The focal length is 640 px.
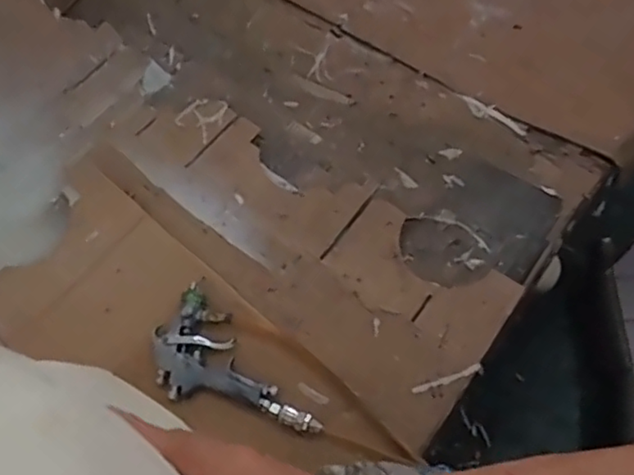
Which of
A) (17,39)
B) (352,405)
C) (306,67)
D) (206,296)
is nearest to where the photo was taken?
(352,405)

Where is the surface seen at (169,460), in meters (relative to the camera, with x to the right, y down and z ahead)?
(-0.081, 0.123, 0.352)

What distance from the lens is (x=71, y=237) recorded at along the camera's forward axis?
85.7cm

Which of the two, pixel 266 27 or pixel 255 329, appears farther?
pixel 266 27

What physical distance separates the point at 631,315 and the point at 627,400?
18.6 centimetres

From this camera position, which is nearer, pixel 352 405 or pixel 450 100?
pixel 352 405

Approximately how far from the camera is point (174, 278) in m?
0.837

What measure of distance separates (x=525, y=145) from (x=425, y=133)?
144 millimetres

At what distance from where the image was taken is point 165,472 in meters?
0.335

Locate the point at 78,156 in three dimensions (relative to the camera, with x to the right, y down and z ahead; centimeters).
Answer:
(-33.9, -11.5, 90.6)

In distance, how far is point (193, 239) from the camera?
854 millimetres

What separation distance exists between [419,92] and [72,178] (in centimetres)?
52.6

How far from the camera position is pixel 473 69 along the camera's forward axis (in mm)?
1044

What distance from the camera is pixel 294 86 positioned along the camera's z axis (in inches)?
39.24

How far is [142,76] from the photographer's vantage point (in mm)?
1007

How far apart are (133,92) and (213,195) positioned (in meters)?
0.245

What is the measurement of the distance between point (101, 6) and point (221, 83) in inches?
13.06

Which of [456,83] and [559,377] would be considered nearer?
[456,83]

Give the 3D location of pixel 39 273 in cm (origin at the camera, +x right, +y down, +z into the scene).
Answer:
(-36.5, 4.7, 84.1)

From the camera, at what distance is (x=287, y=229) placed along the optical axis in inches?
33.80

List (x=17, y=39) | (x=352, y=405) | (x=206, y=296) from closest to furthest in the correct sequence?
(x=352, y=405) < (x=206, y=296) < (x=17, y=39)

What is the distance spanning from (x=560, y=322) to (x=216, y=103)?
2.992 ft

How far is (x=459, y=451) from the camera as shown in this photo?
143.1cm
